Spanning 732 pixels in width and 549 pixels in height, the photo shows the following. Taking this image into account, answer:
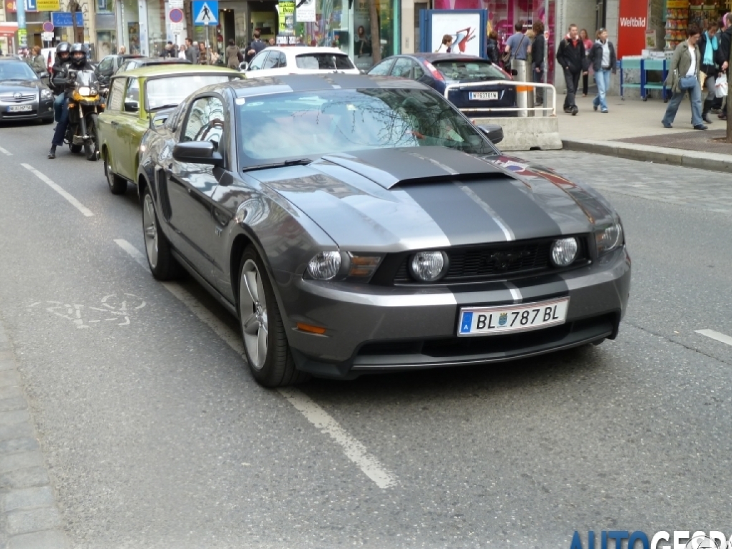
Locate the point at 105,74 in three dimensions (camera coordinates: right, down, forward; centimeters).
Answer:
(-780, -600, 3235)

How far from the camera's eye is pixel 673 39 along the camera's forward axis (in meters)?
27.0

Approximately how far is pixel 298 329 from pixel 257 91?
2.19 metres

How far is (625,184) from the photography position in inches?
528

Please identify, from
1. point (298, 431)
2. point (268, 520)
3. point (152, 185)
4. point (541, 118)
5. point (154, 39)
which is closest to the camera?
point (268, 520)

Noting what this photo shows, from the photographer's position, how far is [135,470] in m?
4.51

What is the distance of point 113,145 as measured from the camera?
12748 millimetres

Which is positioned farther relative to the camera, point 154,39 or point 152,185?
point 154,39

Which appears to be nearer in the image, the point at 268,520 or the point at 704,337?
the point at 268,520

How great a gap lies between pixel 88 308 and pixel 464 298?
11.5 feet

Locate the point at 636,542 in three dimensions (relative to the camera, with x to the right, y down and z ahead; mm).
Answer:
(948, 939, 3763)

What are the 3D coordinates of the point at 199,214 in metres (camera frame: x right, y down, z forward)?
(-0.99, -0.36, 6.45)

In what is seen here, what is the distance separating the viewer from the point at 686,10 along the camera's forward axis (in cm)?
2676

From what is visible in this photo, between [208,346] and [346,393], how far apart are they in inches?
50.5

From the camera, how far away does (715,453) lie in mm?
4502

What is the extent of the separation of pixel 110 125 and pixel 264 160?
7.17 m

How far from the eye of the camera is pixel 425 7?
39.1 metres

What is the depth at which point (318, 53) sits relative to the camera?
898 inches

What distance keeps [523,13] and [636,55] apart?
5.72 m

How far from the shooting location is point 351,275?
16.0ft

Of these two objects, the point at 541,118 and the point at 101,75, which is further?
the point at 101,75

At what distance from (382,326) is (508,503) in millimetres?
1062

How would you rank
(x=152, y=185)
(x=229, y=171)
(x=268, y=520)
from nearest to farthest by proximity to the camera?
1. (x=268, y=520)
2. (x=229, y=171)
3. (x=152, y=185)
